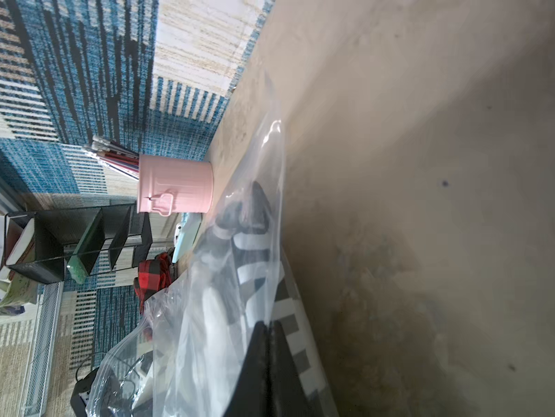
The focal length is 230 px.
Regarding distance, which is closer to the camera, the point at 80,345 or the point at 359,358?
the point at 359,358

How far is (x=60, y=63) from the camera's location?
0.298 meters

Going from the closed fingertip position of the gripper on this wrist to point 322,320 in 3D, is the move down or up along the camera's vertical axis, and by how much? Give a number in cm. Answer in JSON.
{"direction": "down", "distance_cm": 2.4}

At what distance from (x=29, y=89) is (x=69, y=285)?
0.812m

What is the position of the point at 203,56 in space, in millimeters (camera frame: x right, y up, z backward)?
(-103, 196, -316)

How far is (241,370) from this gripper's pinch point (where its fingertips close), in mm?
27

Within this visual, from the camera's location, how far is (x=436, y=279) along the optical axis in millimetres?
109

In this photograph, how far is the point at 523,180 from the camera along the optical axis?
0.087 meters

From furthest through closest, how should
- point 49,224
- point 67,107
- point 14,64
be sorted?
point 49,224
point 67,107
point 14,64

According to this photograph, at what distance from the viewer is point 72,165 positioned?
0.485 m

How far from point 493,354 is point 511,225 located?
4.6cm

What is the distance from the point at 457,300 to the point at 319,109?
0.137 metres

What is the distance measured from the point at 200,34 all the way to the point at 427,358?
0.365 meters

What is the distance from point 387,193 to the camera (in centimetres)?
13.0

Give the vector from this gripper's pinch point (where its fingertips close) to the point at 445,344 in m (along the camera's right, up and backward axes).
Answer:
(0.077, -0.005, -0.011)

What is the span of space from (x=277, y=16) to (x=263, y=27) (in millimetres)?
28

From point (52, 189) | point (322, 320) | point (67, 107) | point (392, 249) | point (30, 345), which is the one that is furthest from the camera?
point (30, 345)

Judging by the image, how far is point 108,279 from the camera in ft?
3.031

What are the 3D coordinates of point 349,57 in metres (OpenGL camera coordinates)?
(0.047, 0.092, -0.154)

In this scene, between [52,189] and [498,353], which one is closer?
[498,353]

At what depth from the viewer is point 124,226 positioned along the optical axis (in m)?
0.676

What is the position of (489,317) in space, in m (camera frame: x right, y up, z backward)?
(0.081, -0.039, -0.094)

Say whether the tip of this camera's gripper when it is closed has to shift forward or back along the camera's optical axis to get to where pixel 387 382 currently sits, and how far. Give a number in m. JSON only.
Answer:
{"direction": "forward", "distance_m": 0.032}

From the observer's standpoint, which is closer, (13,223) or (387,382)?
(387,382)

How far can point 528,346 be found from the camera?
85 mm

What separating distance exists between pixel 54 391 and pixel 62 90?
0.946 metres

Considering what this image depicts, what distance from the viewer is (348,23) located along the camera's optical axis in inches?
6.15
